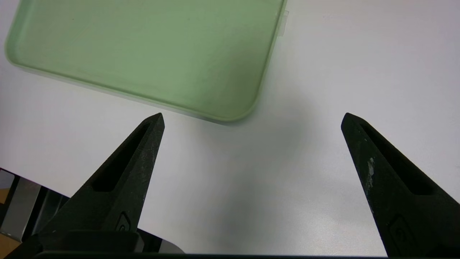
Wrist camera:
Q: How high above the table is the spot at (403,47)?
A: Approximately 0.000 m.
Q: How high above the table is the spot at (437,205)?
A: Approximately 0.166 m.
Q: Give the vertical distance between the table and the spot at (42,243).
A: Approximately 0.198 m.
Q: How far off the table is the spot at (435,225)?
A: Approximately 0.172 m.
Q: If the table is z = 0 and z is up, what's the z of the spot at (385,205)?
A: Approximately 0.152 m.
